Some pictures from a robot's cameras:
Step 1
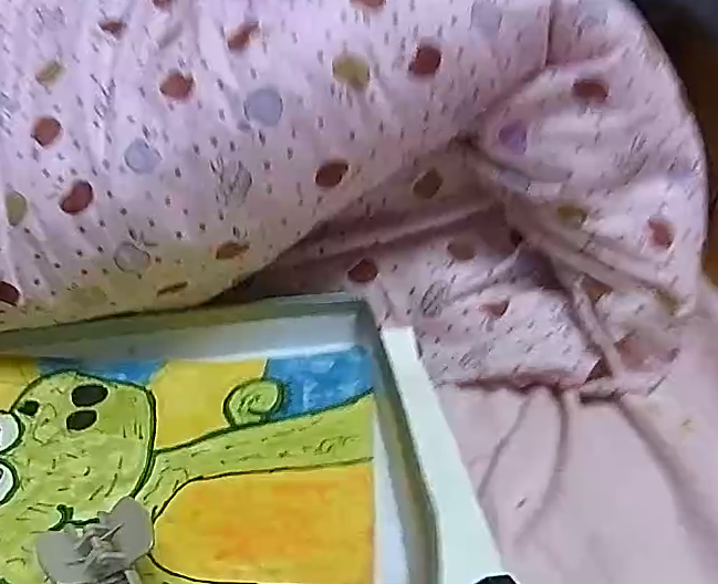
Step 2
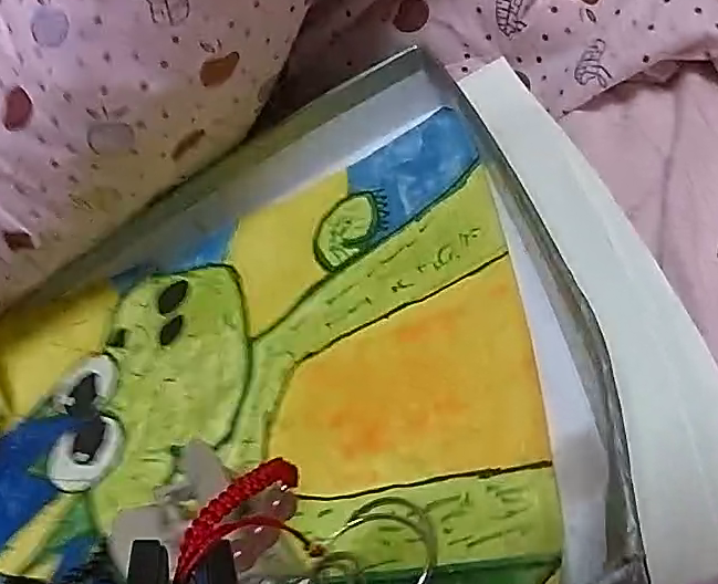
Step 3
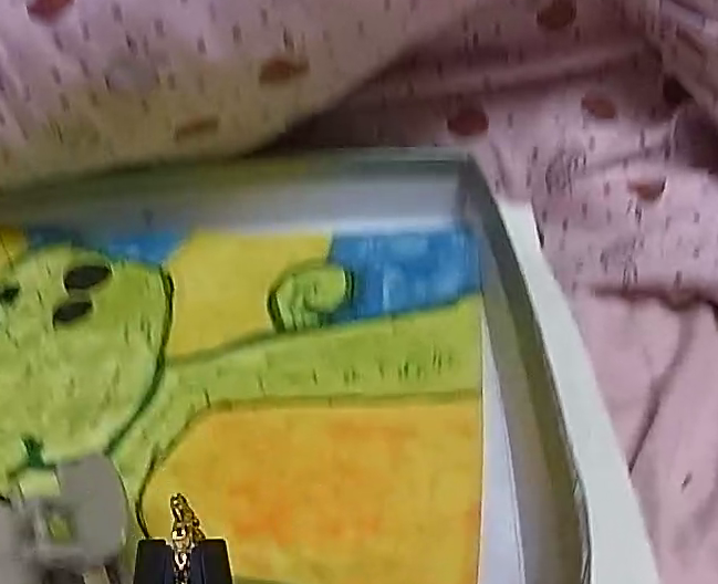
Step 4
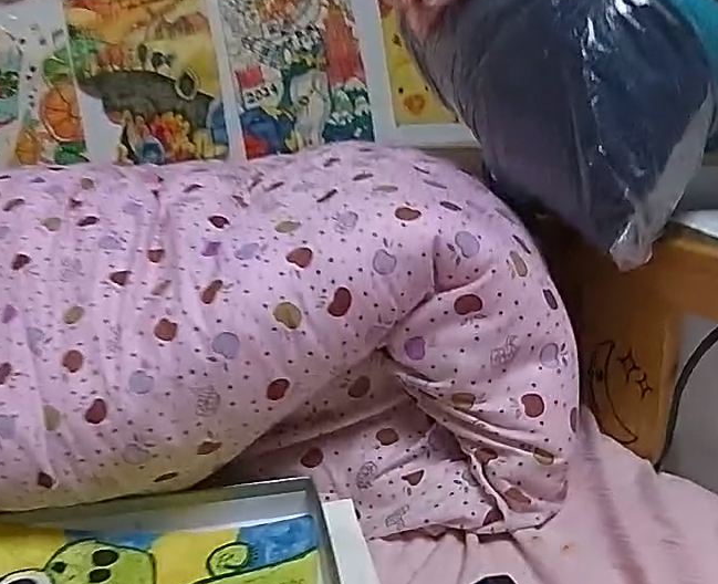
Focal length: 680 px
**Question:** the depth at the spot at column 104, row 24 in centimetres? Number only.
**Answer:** 108.8

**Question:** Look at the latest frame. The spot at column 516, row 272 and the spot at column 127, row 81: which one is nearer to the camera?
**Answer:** spot at column 516, row 272

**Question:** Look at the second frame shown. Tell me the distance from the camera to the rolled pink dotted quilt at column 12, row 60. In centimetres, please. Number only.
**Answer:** 24.9

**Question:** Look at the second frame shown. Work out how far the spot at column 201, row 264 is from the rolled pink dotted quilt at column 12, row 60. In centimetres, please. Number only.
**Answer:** 14.7

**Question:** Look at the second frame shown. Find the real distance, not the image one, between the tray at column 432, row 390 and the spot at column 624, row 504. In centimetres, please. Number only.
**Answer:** 9.7

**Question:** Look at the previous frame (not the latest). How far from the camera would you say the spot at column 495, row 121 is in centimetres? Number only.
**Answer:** 31.6

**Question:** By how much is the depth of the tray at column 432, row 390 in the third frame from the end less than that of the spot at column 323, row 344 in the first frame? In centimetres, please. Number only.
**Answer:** 18.6

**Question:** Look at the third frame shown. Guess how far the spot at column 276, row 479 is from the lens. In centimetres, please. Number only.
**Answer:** 21.6

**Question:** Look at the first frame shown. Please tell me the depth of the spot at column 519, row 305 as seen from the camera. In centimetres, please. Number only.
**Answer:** 42.5

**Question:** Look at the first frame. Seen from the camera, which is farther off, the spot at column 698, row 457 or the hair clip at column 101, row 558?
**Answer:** spot at column 698, row 457

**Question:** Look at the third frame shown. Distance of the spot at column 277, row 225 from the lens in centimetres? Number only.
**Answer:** 30.8

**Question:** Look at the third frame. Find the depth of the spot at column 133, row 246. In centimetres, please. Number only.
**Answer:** 30.8

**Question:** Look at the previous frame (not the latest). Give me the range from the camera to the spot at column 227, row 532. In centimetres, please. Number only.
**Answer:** 20.0

